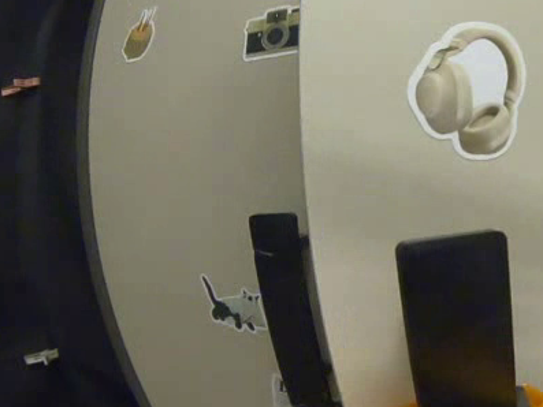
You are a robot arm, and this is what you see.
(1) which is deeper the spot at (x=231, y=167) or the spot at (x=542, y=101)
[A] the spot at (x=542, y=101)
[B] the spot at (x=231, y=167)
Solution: [B]
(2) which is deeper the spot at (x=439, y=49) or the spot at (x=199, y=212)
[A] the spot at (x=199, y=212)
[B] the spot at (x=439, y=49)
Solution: [A]
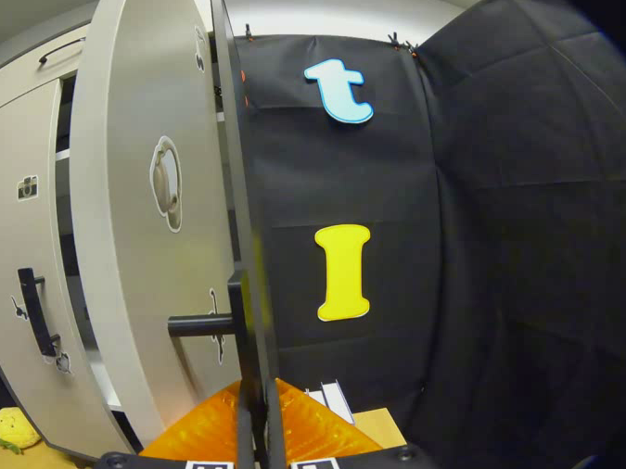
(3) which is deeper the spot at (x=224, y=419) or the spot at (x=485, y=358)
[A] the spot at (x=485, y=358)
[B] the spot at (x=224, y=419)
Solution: [A]
